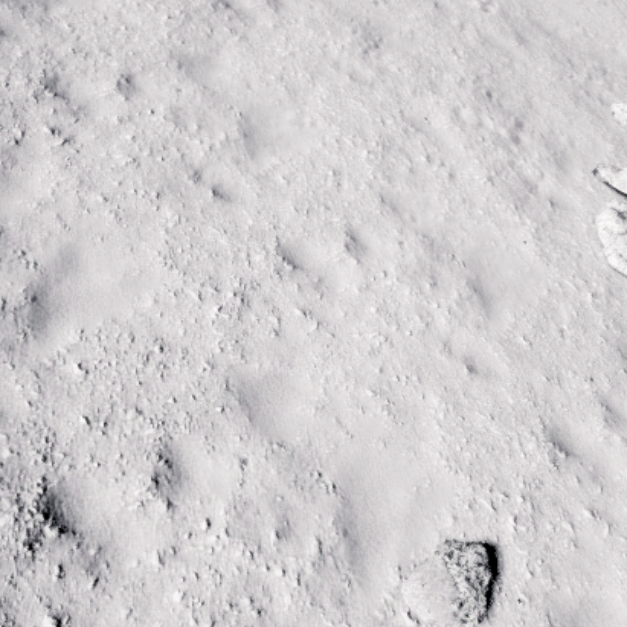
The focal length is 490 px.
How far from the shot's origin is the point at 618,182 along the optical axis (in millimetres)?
9794

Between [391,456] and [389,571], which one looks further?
[391,456]

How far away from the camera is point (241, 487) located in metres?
4.90

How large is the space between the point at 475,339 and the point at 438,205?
2.45 m

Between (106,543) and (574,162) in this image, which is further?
(574,162)

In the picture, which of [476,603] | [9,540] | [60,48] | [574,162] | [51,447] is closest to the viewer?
[9,540]

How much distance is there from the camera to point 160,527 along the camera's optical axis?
14.5 ft

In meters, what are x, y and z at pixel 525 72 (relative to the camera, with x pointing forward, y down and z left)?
(11.47, -5.16, -4.45)

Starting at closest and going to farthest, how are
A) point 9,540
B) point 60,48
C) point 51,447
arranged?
point 9,540 < point 51,447 < point 60,48

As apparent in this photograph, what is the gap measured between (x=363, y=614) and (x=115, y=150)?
20.9 ft

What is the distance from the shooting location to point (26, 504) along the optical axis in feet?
13.3

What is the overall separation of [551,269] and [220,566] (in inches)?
268

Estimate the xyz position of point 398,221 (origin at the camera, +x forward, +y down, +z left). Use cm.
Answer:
(783, -139, -125)

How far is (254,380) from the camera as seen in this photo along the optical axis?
557 centimetres

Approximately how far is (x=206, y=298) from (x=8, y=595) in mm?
3587

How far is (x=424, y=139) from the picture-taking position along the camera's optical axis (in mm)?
9103

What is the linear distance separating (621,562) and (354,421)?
3473 millimetres

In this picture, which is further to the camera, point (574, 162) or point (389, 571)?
point (574, 162)

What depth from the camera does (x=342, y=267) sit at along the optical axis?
696 centimetres

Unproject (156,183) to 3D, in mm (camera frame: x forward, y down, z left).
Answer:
(6508, -1762, 2172)

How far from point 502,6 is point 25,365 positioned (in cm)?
1369

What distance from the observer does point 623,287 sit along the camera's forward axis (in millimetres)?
8706

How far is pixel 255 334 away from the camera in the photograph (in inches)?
232
